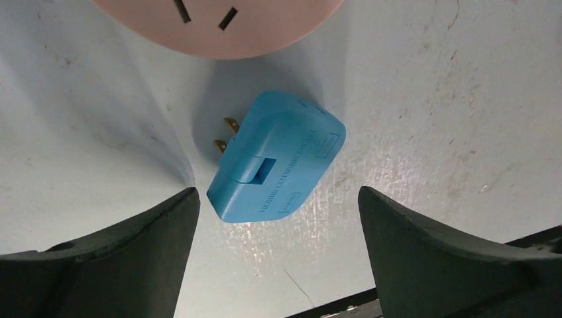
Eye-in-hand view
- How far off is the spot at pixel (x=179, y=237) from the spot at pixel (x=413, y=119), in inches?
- 5.7in
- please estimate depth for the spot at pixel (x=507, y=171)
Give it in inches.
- 9.2in
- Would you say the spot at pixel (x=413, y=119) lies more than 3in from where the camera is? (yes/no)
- yes
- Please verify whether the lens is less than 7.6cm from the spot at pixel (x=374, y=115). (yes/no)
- no
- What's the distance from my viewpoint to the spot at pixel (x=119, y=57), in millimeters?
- 112mm
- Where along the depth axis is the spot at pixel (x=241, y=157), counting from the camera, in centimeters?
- 11.9cm
